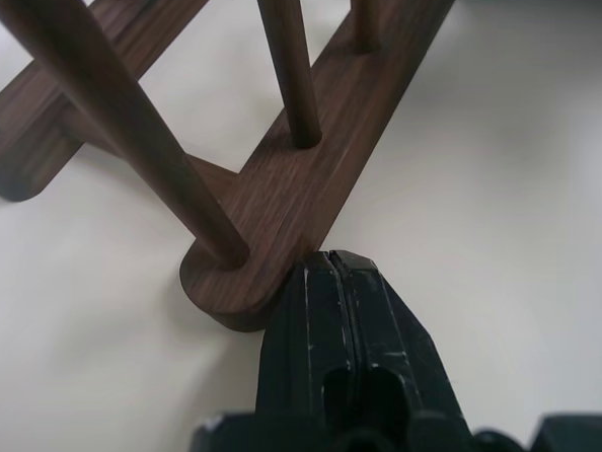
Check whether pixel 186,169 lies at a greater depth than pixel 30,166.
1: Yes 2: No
2

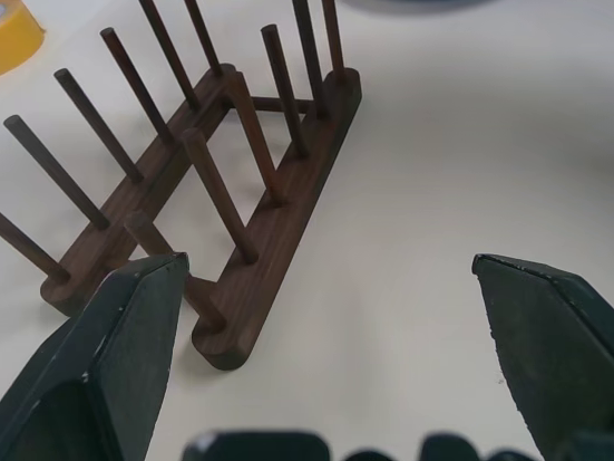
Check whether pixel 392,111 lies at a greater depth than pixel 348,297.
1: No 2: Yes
2

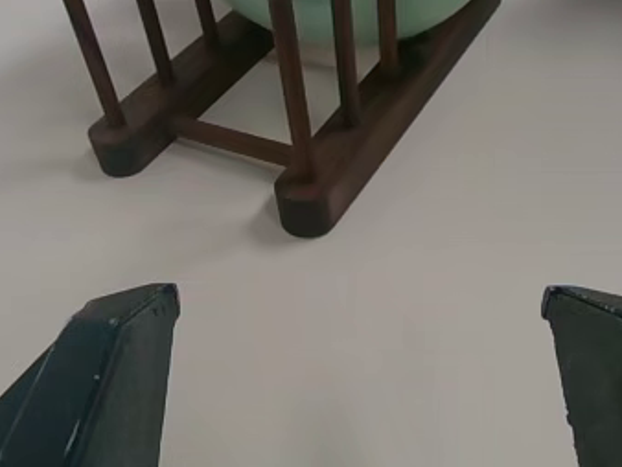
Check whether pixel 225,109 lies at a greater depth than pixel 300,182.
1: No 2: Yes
2

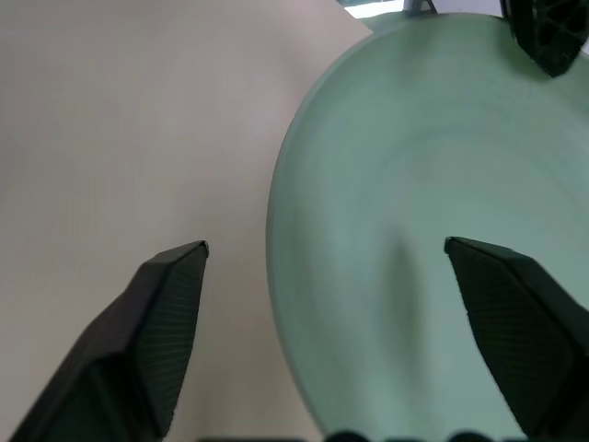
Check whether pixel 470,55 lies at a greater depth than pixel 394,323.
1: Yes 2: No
1

